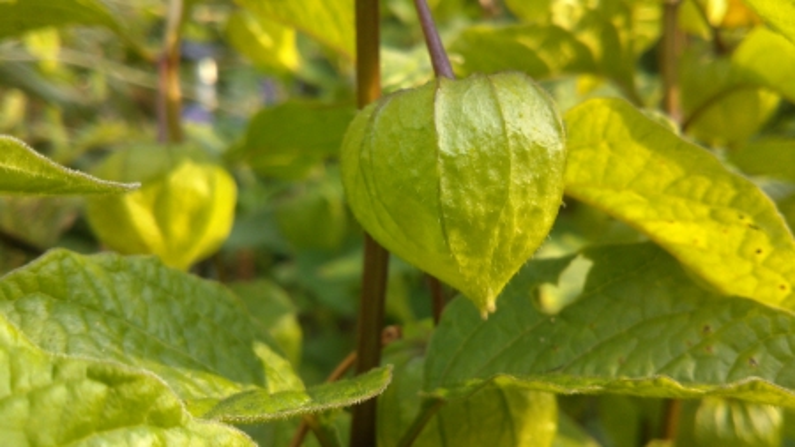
the husk-covered fruit at pixel 460,177 width across: 4 centimeters.
